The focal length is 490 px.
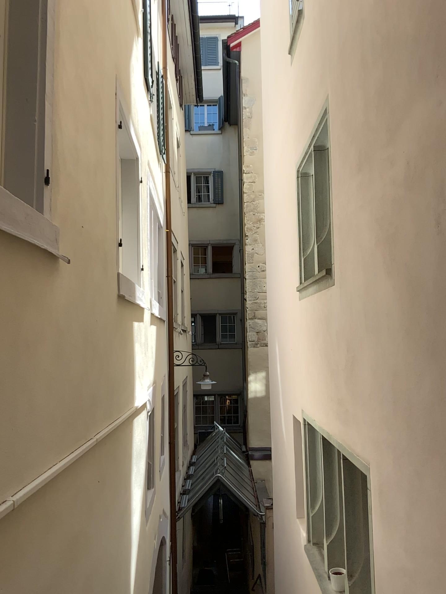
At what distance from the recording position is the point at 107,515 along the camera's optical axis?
316 centimetres

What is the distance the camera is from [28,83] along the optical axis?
215 centimetres

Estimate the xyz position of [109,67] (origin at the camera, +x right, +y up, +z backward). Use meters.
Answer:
(-0.80, 1.59, -3.46)

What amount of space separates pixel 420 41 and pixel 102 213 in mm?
1960

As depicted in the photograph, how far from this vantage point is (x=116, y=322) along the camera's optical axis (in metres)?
3.65

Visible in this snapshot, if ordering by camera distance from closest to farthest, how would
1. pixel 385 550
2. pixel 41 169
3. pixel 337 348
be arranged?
pixel 41 169 < pixel 385 550 < pixel 337 348

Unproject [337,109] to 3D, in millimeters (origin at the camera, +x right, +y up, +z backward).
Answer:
(777, 1282, -3404)

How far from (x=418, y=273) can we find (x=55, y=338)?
1637 mm

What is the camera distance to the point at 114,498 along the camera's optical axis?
134 inches

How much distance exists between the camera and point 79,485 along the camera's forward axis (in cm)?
252

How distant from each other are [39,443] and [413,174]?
196 centimetres

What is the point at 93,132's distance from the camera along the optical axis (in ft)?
9.53

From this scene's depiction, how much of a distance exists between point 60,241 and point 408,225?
1605mm

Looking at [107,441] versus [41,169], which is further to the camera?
[107,441]

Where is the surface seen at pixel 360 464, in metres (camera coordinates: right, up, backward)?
(0.85, -1.05, -3.08)

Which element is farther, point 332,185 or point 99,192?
point 332,185

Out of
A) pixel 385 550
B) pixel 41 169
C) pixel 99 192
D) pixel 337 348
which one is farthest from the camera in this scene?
pixel 337 348

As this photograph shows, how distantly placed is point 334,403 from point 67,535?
83.3 inches

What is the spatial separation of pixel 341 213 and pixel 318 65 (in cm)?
145

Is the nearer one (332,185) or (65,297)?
(65,297)

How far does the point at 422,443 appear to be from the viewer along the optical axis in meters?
2.12

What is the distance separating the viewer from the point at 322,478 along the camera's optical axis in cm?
403

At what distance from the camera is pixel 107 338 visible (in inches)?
128
